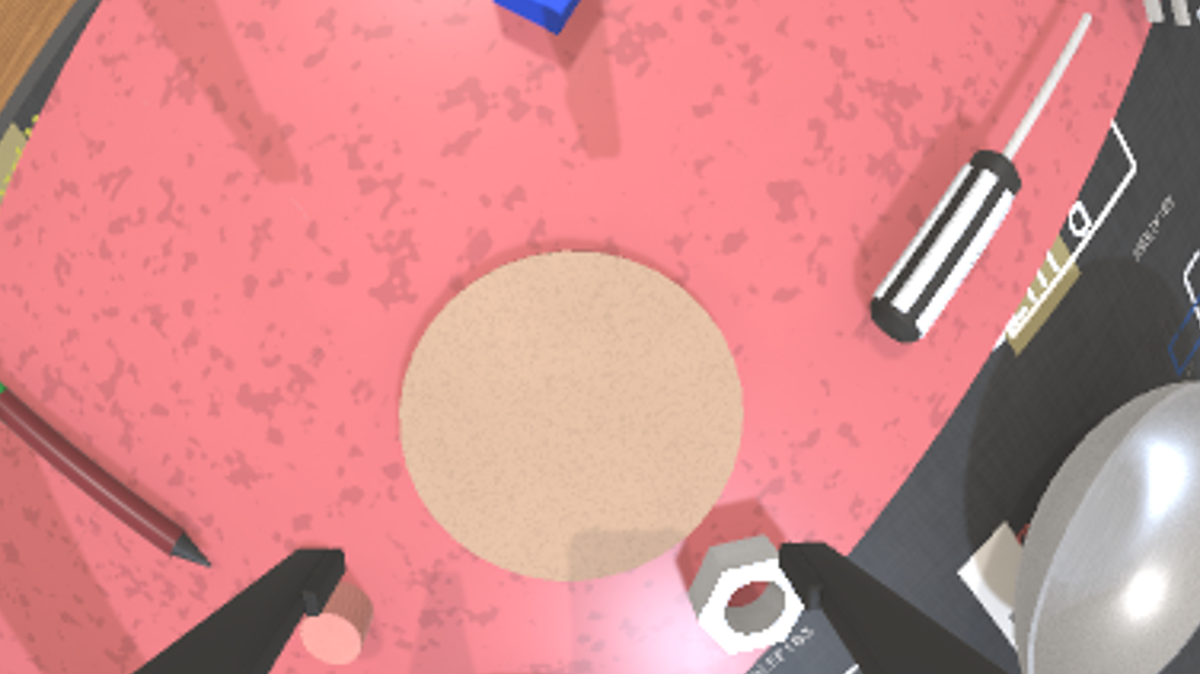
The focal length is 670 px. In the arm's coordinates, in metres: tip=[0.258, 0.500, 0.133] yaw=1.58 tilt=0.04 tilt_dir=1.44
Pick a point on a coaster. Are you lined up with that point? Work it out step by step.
Coaster: pixel (572, 416)
Where the gripper would land: (548, 425)
Gap right in the image ≈ 0.007 m
Gap up in the image ≈ 0.002 m
Image right, in the arm's axes = (cos(yaw), sin(yaw)) = (cos(1.58), sin(1.58)) = (-0.009, 1.000)
Image up, in the arm's axes = (-sin(yaw), cos(yaw)) = (-1.000, -0.009)
Move = gap right × image right + gap up × image up = 0.007 × (-0.009, 1.000) + 0.002 × (-1.000, -0.009) = (-0.002, 0.007) m
Goal = tip + move = (0.258, 0.500) + (-0.002, 0.007) = (0.256, 0.507) m
Length of the move = √((-0.002)² + 0.007²) = 0.007 m
Lined up (within 0.02 m)? 0.007 < 0.02, so yes
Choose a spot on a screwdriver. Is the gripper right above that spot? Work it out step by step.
Screwdriver: pixel (959, 228)
Where the gripper would land: (548, 425)
Gap right in the image ≈ 0.120 m
Gap up in the image ≈ 0.058 m
Image right, in the arm's axes = (cos(yaw), sin(yaw)) = (cos(1.58), sin(1.58)) = (-0.009, 1.000)
Image up, in the arm's axes = (-sin(yaw), cos(yaw)) = (-1.000, -0.009)
Move = gap right × image right + gap up × image up = 0.120 × (-0.009, 1.000) + 0.058 × (-1.000, -0.009) = (-0.059, 0.119) m
Goal = tip + move = (0.258, 0.500) + (-0.059, 0.119) = (0.199, 0.619) m
Length of the move = √((-0.059)² + 0.119²) = 0.133 m
Lined up (within 0.02 m)? 0.133 ≥ 0.02, so no
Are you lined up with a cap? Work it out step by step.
Cap: pixel (339, 627)
Where the gripper would land: (548, 425)
Gap right in the image ≈ -0.065 m
Gap up in the image ≈ -0.059 m
Image right, in the arm's axes = (cos(yaw), sin(yaw)) = (cos(1.58), sin(1.58)) = (-0.009, 1.000)
Image up, in the arm's axes = (-sin(yaw), cos(yaw)) = (-1.000, -0.009)
Move = gap right × image right + gap up × image up = -0.065 × (-0.009, 1.000) + (-0.059) × (-1.000, -0.009) = (0.060, -0.064) m
Goal = tip + move = (0.258, 0.500) + (0.060, -0.064) = (0.318, 0.436) m
Length of the move = √(0.060² + (-0.064)²) = 0.088 m
Lined up (within 0.02 m)? 0.088 ≥ 0.02, so no
